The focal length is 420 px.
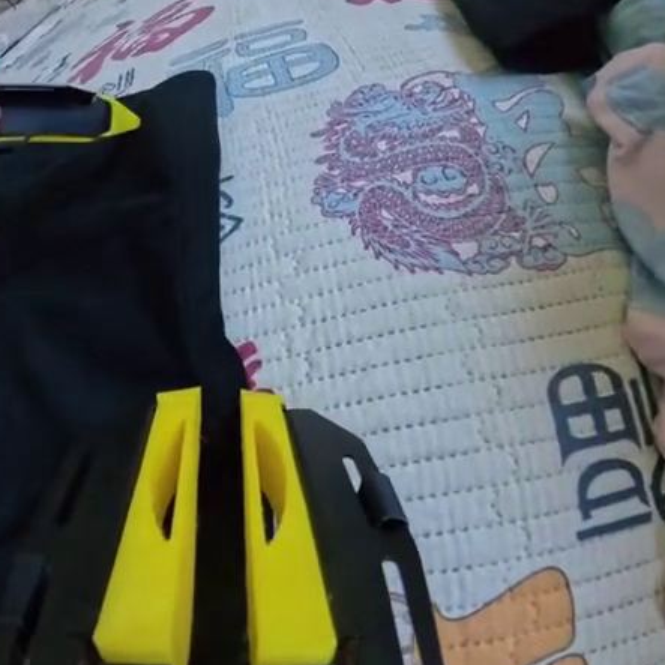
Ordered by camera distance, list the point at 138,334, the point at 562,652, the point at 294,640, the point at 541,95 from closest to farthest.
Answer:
the point at 294,640
the point at 562,652
the point at 138,334
the point at 541,95

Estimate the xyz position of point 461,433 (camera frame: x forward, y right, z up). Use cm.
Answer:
(14.4, 4.6, -3.3)

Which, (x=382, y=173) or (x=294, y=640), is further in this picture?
(x=382, y=173)

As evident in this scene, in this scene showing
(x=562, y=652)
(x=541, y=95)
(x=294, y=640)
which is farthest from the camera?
(x=541, y=95)

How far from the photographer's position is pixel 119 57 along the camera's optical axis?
37.3 cm

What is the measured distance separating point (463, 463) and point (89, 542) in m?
0.12

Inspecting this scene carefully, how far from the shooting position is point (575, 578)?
0.379 feet

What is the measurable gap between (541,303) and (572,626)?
11.7cm

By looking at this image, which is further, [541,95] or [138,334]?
[541,95]

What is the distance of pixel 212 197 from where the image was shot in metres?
0.21

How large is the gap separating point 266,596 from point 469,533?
3.56 inches

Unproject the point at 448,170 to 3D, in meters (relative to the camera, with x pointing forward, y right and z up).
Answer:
(0.204, 0.059, 0.080)

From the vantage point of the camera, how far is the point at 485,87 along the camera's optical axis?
23.3 centimetres

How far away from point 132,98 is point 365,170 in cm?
21.2

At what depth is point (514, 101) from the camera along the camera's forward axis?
0.23 metres

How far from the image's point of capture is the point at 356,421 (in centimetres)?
15.0

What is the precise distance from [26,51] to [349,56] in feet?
2.73

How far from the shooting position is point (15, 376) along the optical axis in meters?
0.18

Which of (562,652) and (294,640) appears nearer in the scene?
(294,640)

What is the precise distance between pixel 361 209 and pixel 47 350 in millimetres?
173

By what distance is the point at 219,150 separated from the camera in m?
0.23

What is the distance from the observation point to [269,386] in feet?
0.53

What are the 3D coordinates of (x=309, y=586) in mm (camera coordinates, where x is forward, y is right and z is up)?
(63, -2, -43)
